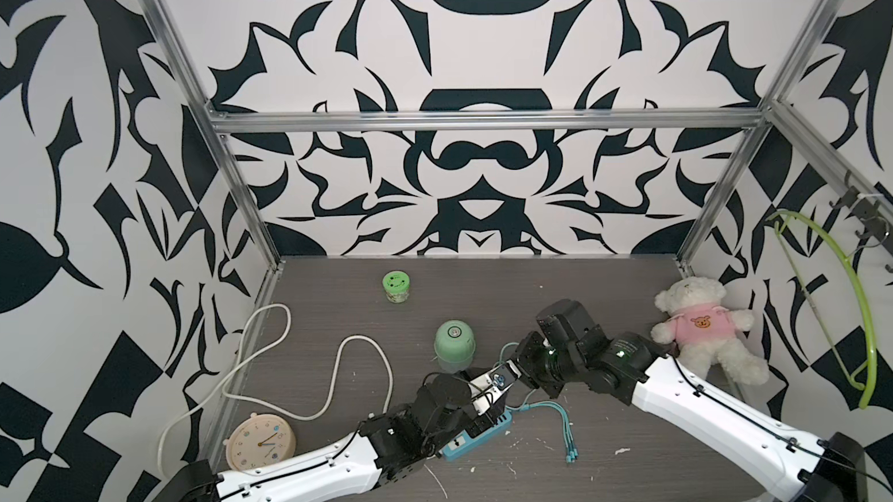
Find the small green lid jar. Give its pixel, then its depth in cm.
(395, 283), 109.8 cm
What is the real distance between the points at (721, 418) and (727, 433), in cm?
1.8
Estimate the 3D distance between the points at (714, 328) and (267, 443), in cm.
98.2
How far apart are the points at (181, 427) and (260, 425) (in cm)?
15.0
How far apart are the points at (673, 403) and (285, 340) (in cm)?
84.5
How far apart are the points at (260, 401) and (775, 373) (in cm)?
110.8
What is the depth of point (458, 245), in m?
1.24
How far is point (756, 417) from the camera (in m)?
0.46
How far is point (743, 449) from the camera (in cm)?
45.1
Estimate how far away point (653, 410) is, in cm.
52.0
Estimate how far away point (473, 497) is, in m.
0.83
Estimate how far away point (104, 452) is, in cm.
67.9
